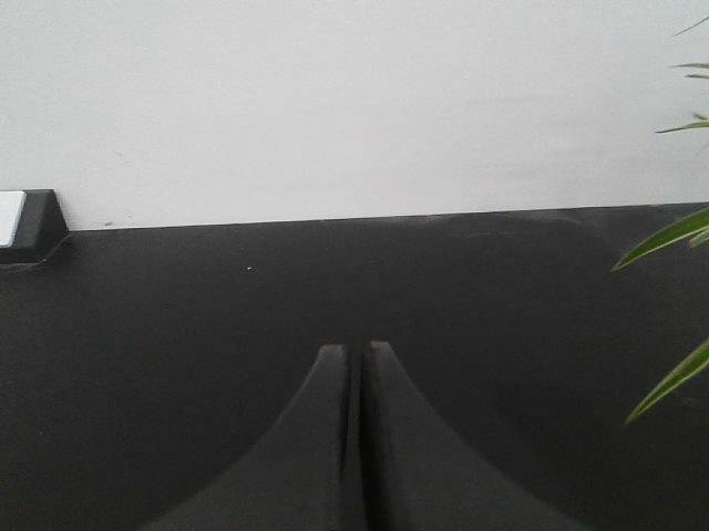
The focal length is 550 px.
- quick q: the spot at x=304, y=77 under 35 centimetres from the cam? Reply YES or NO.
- NO
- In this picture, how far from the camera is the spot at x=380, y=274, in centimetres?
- 67.4 centimetres
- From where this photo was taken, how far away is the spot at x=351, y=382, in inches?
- 4.4 inches
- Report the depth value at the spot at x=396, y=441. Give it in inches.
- 3.2 inches
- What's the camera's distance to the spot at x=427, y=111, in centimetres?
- 73.0 centimetres
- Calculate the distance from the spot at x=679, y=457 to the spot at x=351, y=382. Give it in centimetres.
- 43.5 centimetres
